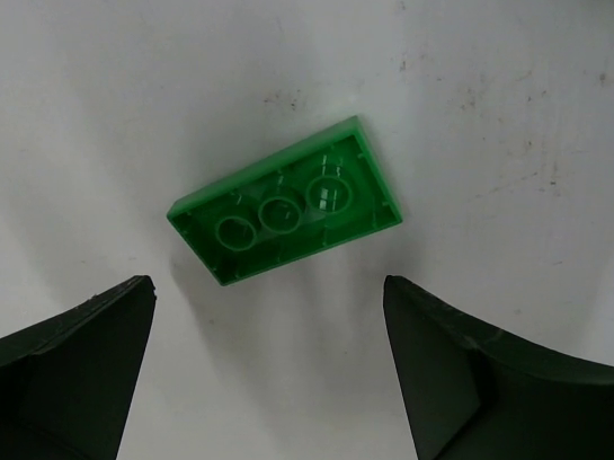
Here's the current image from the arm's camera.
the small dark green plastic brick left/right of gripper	right
